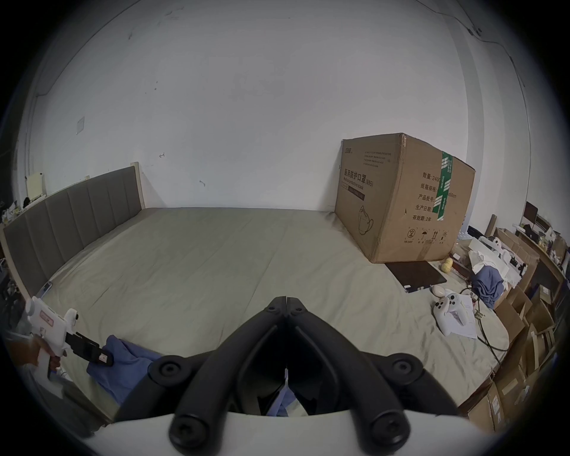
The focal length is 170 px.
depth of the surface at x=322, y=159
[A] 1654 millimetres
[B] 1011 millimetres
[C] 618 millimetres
B
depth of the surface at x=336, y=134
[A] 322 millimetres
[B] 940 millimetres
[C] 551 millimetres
B
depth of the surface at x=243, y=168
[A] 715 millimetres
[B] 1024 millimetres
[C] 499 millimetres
B
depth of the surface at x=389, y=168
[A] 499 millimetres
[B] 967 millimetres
A
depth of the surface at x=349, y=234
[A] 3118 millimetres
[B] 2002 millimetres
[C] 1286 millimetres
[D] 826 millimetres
D
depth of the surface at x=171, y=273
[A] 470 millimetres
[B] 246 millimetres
A
